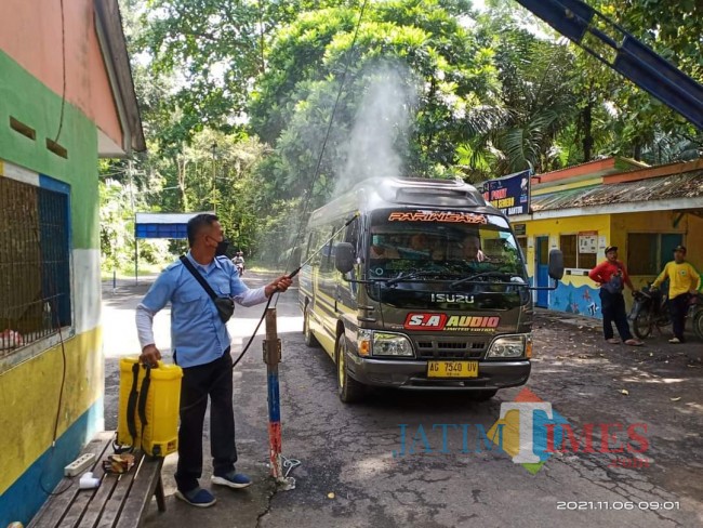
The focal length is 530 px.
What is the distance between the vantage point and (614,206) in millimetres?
10320

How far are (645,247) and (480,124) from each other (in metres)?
5.73

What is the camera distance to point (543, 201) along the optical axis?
1356 cm

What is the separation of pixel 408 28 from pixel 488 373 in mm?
10864

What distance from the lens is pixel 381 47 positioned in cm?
1302

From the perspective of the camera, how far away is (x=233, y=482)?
12.4 feet

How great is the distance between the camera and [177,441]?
11.7ft

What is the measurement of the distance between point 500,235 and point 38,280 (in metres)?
4.32

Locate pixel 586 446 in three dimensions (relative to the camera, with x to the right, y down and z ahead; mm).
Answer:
(2077, 1609, 4707)

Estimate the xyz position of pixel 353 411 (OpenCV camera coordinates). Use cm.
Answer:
(2, 155, 561)

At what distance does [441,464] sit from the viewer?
4.32 metres

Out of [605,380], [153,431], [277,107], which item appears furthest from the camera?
[277,107]

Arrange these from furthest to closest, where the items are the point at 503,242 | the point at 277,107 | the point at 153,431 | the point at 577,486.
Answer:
the point at 277,107
the point at 503,242
the point at 577,486
the point at 153,431

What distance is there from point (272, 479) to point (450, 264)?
2677 millimetres

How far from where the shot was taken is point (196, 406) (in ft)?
11.7

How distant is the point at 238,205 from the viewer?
39969mm

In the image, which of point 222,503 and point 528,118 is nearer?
point 222,503

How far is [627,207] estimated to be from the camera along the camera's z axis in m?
10.0

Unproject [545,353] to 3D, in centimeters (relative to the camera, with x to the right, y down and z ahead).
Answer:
(317, 146, 872)

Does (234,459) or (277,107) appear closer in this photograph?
(234,459)

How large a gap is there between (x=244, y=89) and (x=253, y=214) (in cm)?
2050

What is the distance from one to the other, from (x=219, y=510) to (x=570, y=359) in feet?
20.8

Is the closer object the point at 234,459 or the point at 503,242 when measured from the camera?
the point at 234,459
